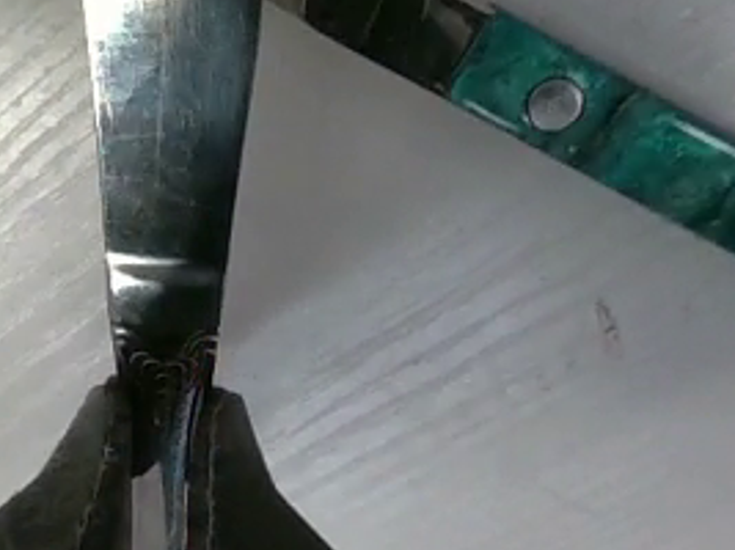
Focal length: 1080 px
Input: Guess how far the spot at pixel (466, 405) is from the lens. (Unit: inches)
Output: 6.5 in
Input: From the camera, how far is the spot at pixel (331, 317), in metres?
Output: 0.157 m
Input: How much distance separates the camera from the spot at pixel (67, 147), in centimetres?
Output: 14.3 cm
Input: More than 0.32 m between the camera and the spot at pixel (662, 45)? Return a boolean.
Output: False
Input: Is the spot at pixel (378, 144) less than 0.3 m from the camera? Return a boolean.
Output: True
